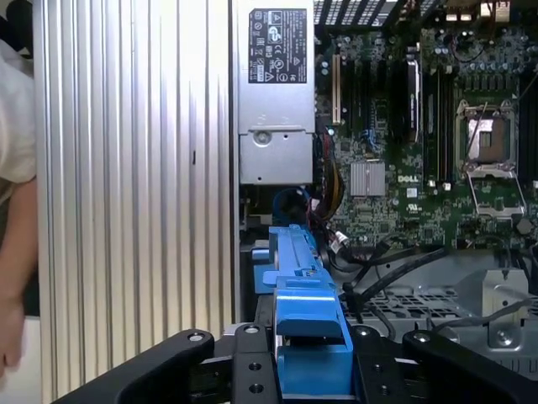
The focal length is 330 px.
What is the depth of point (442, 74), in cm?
41.0
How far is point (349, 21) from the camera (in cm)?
39.4
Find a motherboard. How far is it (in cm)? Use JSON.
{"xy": [445, 176], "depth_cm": 41.2}
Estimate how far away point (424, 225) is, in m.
0.431
